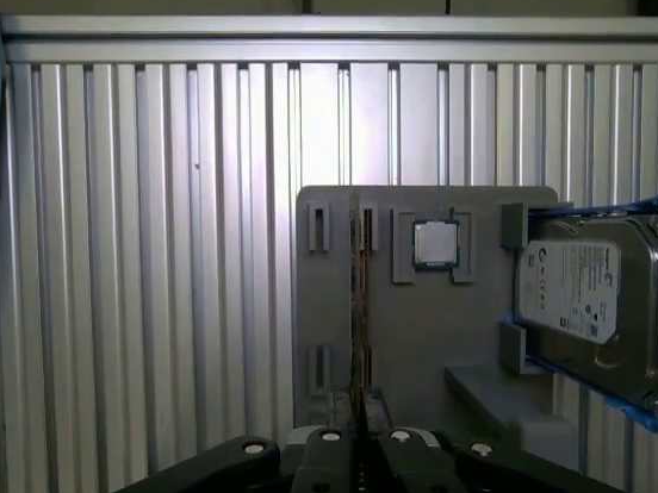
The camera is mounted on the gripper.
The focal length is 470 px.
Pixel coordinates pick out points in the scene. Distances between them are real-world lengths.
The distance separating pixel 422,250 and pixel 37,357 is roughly 314 mm.
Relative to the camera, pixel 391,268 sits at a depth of 367 mm.
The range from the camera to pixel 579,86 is 380 mm.
